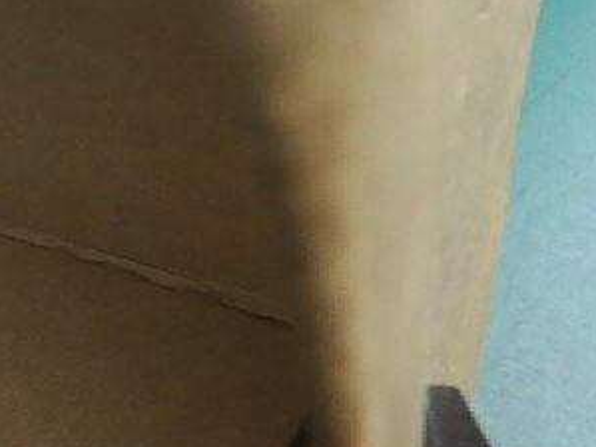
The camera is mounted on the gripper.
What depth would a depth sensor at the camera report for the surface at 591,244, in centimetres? 29.0 centimetres
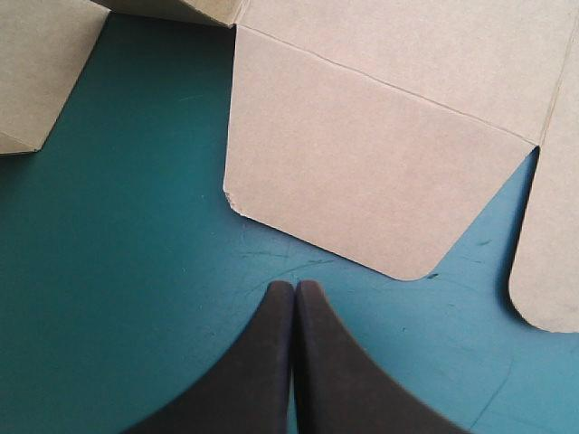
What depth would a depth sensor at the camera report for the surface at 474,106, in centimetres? 26.1 centimetres
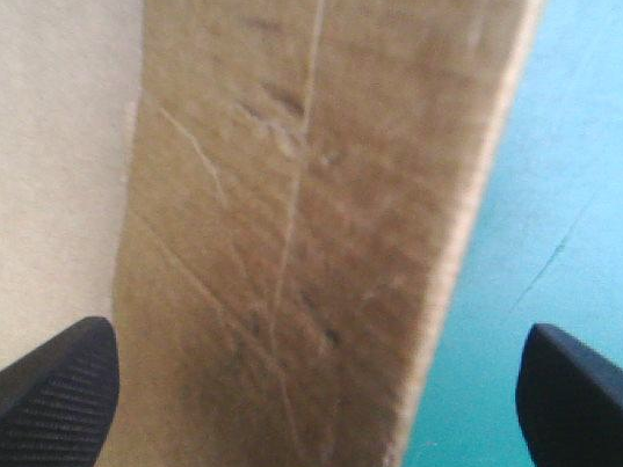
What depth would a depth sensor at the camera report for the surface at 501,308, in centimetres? 18.5 centimetres
